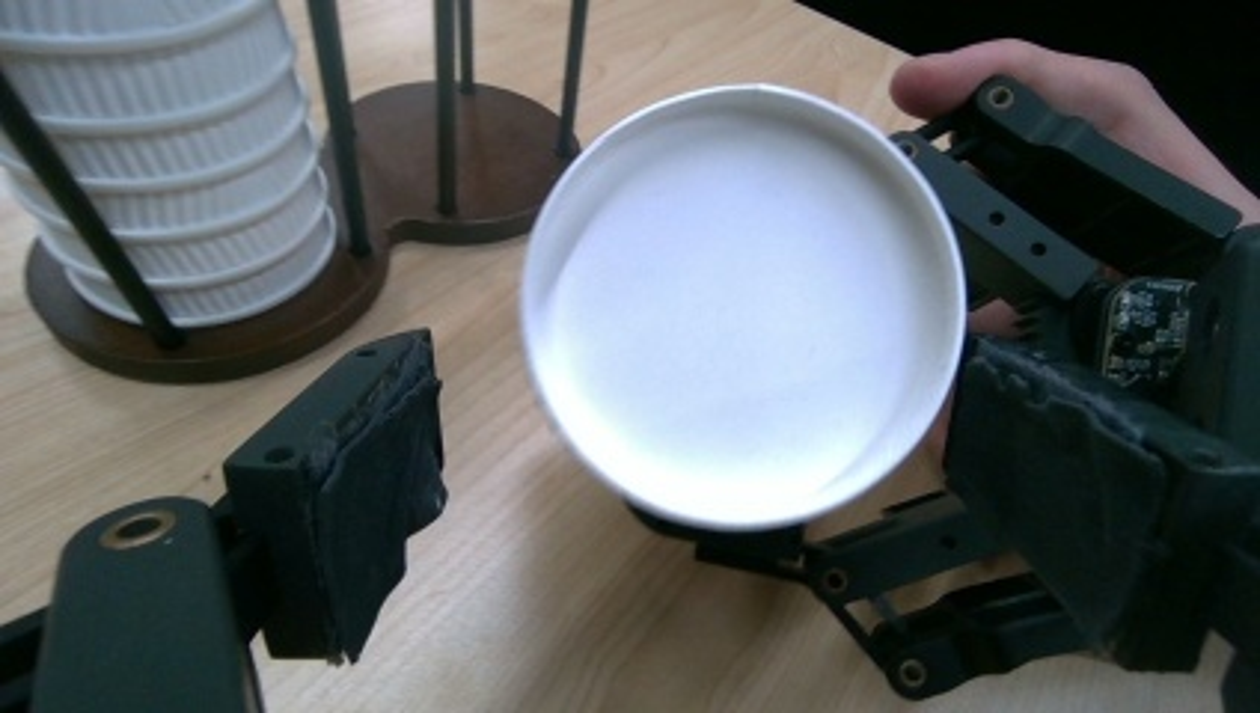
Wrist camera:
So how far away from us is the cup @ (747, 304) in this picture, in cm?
About 9.2 cm

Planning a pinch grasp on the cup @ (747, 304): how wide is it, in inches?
About 2.3 in

